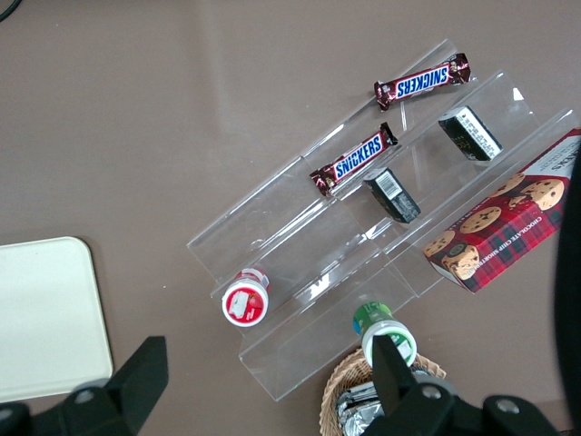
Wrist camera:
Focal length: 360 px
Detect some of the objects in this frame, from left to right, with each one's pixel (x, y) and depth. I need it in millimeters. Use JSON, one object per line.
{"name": "white red-lidded container", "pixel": [245, 302], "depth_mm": 429}
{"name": "clear acrylic display rack", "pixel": [322, 259], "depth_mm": 590}
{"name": "chocolate candy bar", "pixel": [329, 176], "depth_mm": 499}
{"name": "wicker basket", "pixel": [354, 371], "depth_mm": 602}
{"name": "chocolate candy bar", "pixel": [354, 421], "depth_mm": 542}
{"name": "chocolate candy bar", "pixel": [365, 392], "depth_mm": 567}
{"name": "white green-lidded container", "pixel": [371, 319], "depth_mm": 403}
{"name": "chocolate candy bar", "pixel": [384, 185], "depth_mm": 434}
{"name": "chocolate candy bar", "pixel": [456, 70], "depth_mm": 513}
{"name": "chocolate candy bar", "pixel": [461, 124], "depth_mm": 425}
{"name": "red cookie box", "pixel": [525, 211], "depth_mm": 374}

